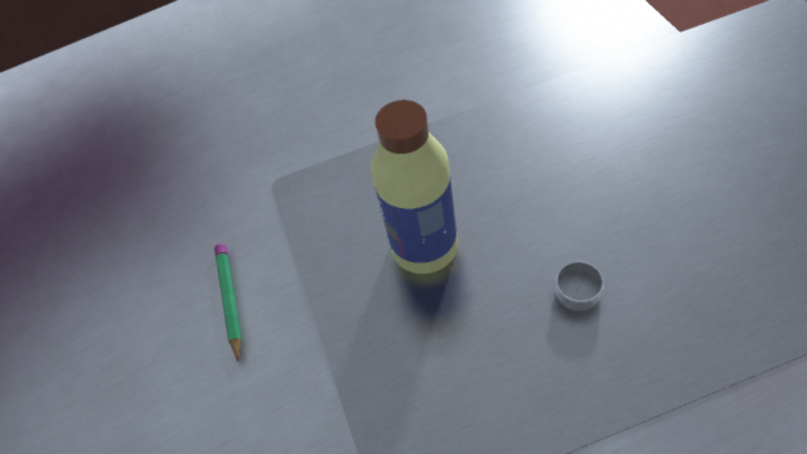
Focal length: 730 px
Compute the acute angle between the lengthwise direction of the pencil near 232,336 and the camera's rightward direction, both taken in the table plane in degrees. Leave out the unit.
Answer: 75
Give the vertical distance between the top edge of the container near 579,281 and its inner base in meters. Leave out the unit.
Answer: 0.012
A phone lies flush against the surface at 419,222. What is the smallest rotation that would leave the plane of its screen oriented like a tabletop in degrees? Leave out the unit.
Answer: 90
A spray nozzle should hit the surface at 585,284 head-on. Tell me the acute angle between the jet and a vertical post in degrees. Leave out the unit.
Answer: 0
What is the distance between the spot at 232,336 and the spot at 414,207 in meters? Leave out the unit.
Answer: 0.160
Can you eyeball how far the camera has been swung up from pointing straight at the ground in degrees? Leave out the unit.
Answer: 34
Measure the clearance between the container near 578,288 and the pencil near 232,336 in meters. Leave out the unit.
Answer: 0.217
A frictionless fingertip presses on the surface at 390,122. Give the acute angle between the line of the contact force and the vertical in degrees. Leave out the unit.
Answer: 0
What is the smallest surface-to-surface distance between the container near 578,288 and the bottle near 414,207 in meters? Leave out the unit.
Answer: 0.073
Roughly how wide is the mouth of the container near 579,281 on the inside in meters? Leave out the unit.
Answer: 0.029
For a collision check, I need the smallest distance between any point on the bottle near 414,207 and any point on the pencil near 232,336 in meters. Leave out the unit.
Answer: 0.117
